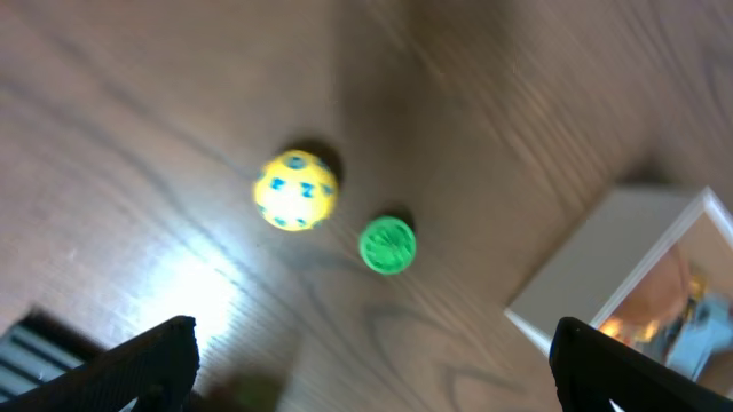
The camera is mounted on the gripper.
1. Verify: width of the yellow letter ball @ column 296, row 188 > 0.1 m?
No
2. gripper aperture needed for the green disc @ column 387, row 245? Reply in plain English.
0.051 m or so.
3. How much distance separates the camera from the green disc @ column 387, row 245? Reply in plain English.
Its depth is about 0.342 m.
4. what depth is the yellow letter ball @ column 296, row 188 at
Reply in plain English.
Around 0.281 m.
